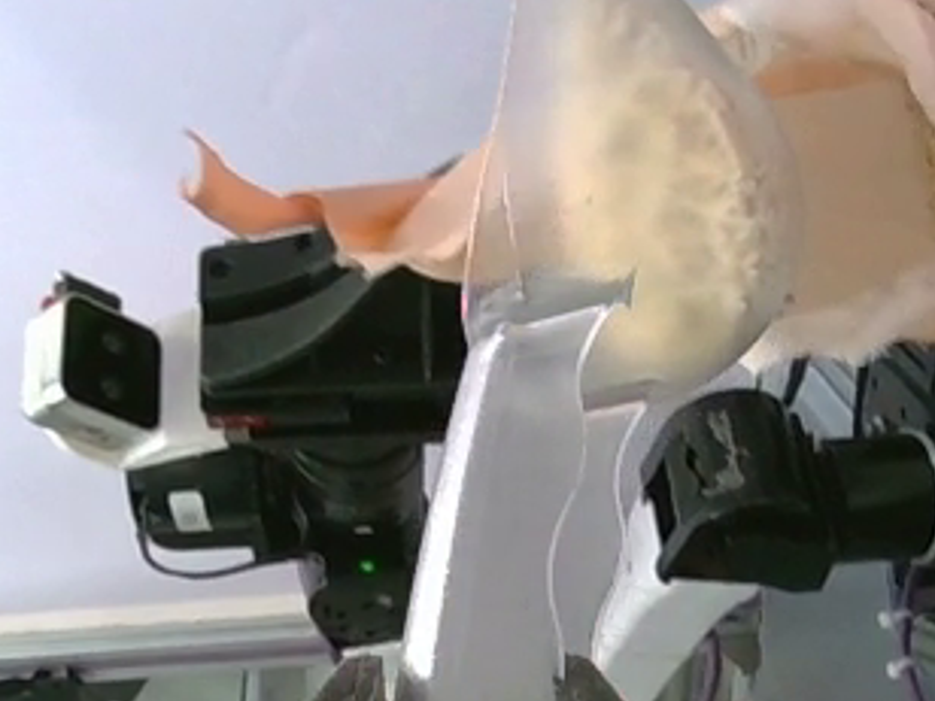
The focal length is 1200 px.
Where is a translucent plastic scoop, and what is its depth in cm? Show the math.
Location: (639, 156)
Endpoints: (493, 131), (801, 189)
Size in the image = sqrt((801 - 493)^2 + (189 - 131)^2) = 313 px
Actual size ≈ 4.6 cm
Distance from the camera = focal length * actual size / size in the image = 1200 * 4.6 / 313 = 17.6 cm
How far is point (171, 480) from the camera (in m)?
0.473
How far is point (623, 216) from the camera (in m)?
0.174
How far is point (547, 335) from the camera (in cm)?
16.9
